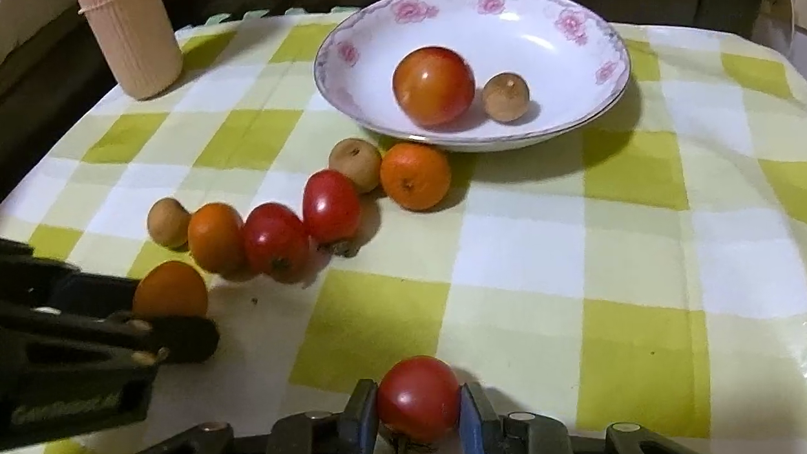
1. Confirm or deny: the cherry tomato at (331, 201) is wider than 1.2 cm. Reply YES or NO.
YES
2. Q: distance between the cherry tomato at (331, 201) and the white flowered plate at (574, 66)? Give it in centimetres. Answer in a sentence.
The straight-line distance between the cherry tomato at (331, 201) and the white flowered plate at (574, 66) is 18.0 cm.
3. Order the white flowered plate and the cherry tomato at (331, 201) by distance to the camera: which is closest? Answer in a sentence.
Between the white flowered plate and the cherry tomato at (331, 201), the lens is nearest to the cherry tomato.
4. How far is the small red tomato at (276, 250) from where the picture was taken? Give it in centimetres. Answer in a sentence.
The small red tomato at (276, 250) lies at roughly 20.3 cm from the camera.
